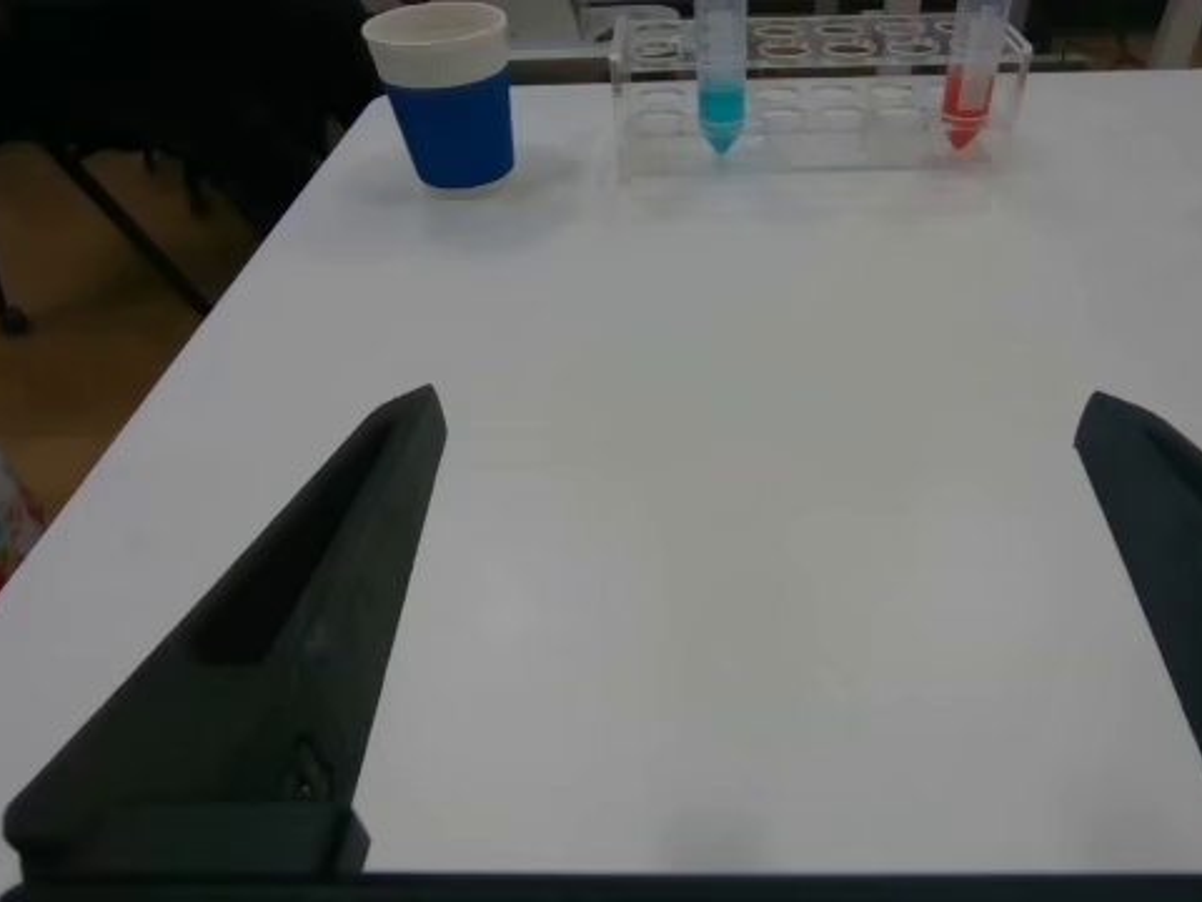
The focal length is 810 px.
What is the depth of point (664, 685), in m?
0.25
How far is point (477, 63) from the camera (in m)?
0.43
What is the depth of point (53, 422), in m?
1.46
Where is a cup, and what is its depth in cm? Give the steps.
Position in the image: (446, 101)
Edge pixels: (393, 101), (510, 94)
Apparent span = √((510 - 393)² + (101 - 94)²) = 117 px
Physical span ≈ 6.4 cm
Distance = focal length · physical span / apparent span = 810 · 6.4 / 117 = 44.3 cm
